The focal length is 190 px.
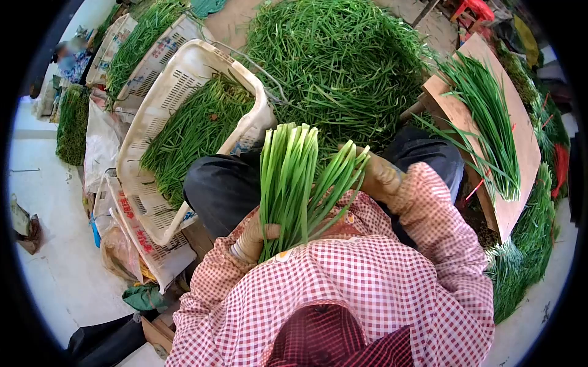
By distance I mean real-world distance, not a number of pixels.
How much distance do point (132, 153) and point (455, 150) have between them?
114.8 centimetres

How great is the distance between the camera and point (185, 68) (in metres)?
0.561

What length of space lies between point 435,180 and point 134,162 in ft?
3.631

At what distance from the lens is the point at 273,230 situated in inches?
11.65

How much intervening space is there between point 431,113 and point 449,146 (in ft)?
0.557

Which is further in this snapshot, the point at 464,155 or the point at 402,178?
the point at 464,155

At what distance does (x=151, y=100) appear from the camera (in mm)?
538

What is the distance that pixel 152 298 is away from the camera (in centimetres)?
51.4

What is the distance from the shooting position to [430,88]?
32.6 cm

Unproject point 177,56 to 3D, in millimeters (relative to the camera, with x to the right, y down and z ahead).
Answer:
(-439, -458, 482)

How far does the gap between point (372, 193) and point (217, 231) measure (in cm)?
32.1

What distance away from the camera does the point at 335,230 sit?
0.320 metres

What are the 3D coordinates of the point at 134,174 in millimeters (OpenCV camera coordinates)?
(-782, -22, 661)

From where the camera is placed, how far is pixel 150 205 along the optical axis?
64.8 centimetres

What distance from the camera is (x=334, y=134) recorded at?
69.0 centimetres

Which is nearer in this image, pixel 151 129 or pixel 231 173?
pixel 231 173

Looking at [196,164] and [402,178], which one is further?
[196,164]

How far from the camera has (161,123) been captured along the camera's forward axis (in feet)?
2.229

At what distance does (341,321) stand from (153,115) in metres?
0.918

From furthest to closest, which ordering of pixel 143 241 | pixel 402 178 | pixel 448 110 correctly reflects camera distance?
pixel 143 241 → pixel 448 110 → pixel 402 178

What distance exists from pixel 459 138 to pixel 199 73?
93.6cm

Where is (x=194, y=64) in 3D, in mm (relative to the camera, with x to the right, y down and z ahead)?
(-417, -473, 586)

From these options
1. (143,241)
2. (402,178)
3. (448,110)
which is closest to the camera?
(402,178)
